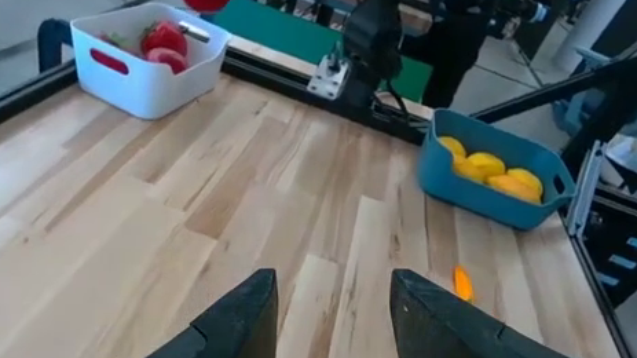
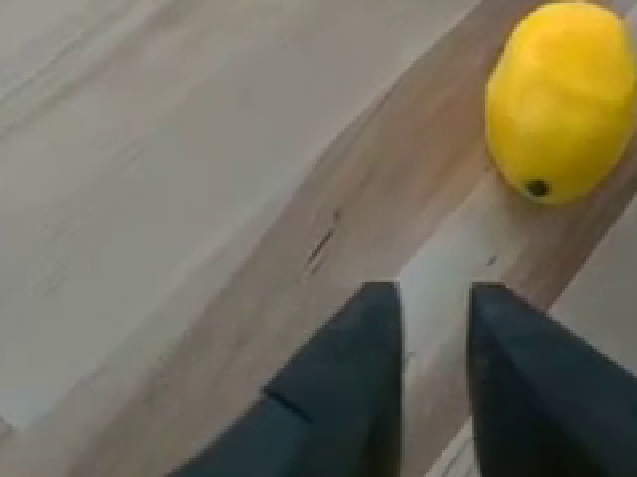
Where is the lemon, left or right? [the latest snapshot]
right
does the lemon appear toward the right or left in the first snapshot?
right
